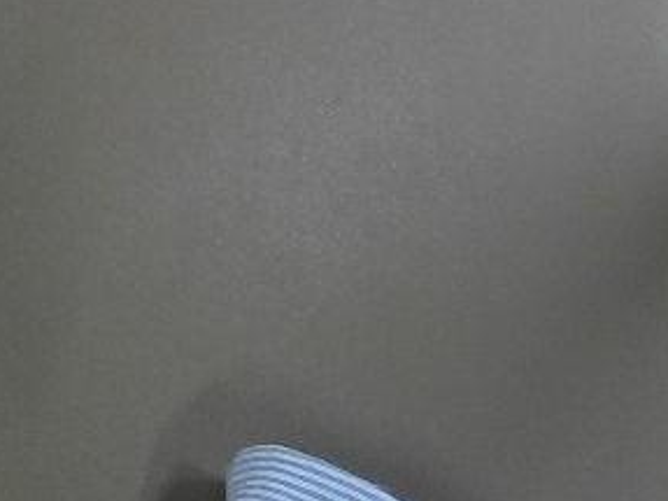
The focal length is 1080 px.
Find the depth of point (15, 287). 241 mm from the camera.
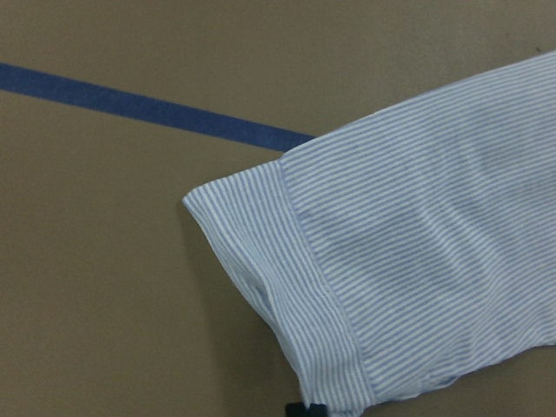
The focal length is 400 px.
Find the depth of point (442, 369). 176 mm from the camera.
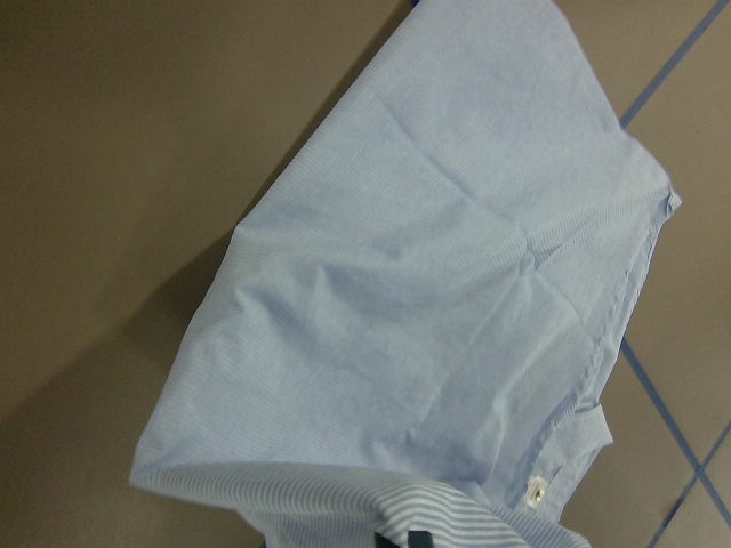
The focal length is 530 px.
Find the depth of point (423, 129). 328 mm from the camera.
